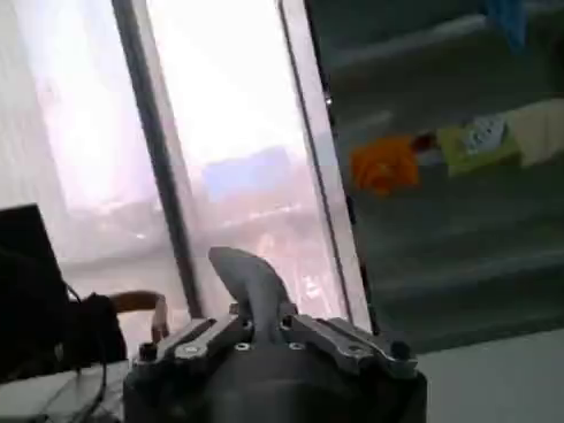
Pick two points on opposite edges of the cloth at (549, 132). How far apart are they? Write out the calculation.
True size ≈ 15.1 cm
Edge pixels: (539, 102), (557, 153)
Size in the image = sqrt((557 - 539)^2 + (153 - 102)^2) = 54 px
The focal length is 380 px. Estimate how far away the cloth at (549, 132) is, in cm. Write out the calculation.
Distance = focal length * true size / size in the image = 380 * 15.1 / 54 = 106.3 cm
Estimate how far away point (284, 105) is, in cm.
166.6
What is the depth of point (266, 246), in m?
1.761
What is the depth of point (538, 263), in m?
1.063
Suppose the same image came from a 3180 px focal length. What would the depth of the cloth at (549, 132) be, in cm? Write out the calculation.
Distance = focal length * true size / size in the image = 3180 * 15.1 / 54 = 889.2 cm
